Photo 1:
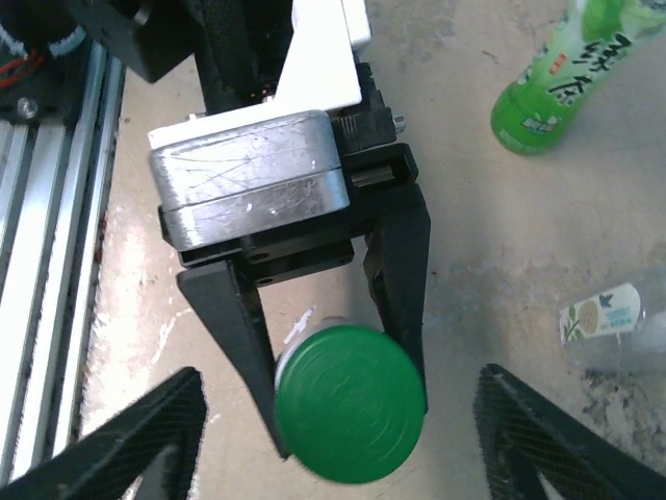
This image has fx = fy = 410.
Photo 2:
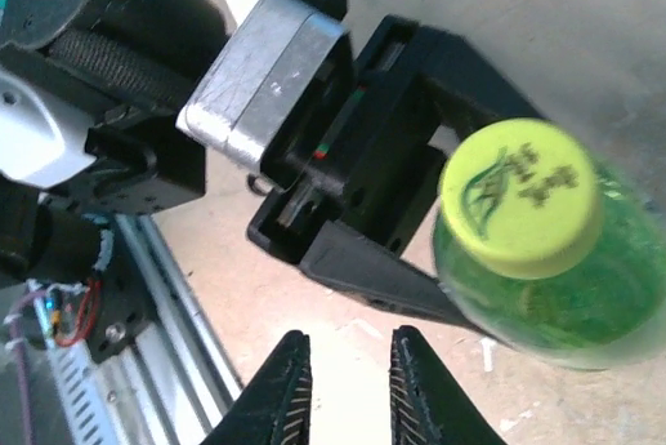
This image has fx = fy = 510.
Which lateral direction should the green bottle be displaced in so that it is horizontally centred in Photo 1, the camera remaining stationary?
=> left
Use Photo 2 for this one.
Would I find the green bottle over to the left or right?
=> right
